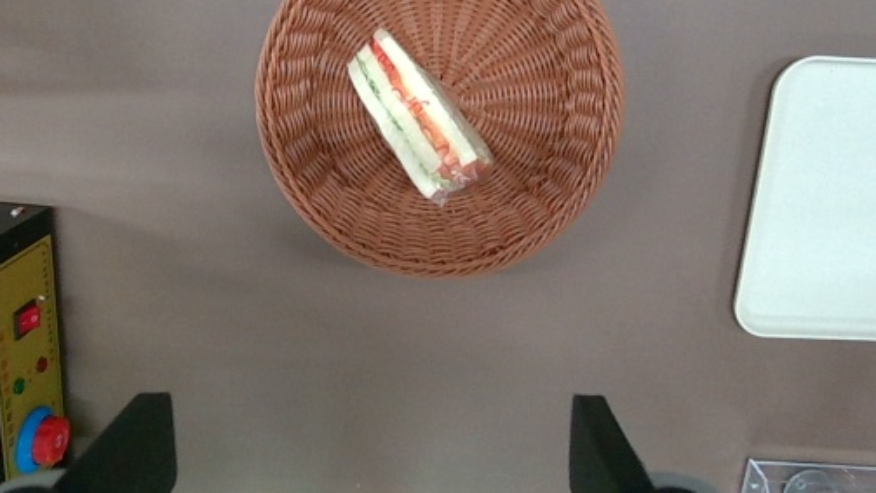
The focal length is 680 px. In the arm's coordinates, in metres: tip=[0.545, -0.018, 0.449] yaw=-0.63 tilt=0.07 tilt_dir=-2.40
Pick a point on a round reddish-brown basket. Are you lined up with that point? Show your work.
Round reddish-brown basket: pixel (319, 147)
Going straight down, the gripper lands at: (414, 152)
Offset right in the picture: about -0.086 m
Offset up in the picture: about -0.013 m
Picture right, in the arm's axes = (cos(yaw), sin(yaw)) = (cos(-0.63), sin(-0.63)) = (0.808, -0.589)
Picture up, in the arm's axes = (-sin(yaw), cos(yaw)) = (0.589, 0.808)
Move = offset right * picture right + offset up * picture up = -0.086 * (0.808, -0.589) + (-0.013) * (0.589, 0.808) = (-0.077, 0.040) m
Target = tip + move = (0.545, -0.018) + (-0.077, 0.040) = (0.468, 0.022) m
Length of the move = sqrt((-0.077)^2 + 0.040^2) = 0.087 m
Lined up (within 0.02 m)? 0.087 >= 0.02, so no
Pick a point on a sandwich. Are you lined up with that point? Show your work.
Sandwich: pixel (418, 115)
Going straight down, the gripper lands at: (414, 152)
Offset right in the picture: about 0.002 m
Offset up in the picture: about 0.024 m
Picture right, in the arm's axes = (cos(yaw), sin(yaw)) = (cos(-0.63), sin(-0.63)) = (0.808, -0.589)
Picture up, in the arm's axes = (-sin(yaw), cos(yaw)) = (0.589, 0.808)
Move = offset right * picture right + offset up * picture up = 0.002 * (0.808, -0.589) + 0.024 * (0.589, 0.808) = (0.016, 0.018) m
Target = tip + move = (0.545, -0.018) + (0.016, 0.018) = (0.561, 0.000) m
Length of the move = sqrt(0.016^2 + 0.018^2) = 0.024 m
Lined up (within 0.02 m)? 0.024 >= 0.02, so no
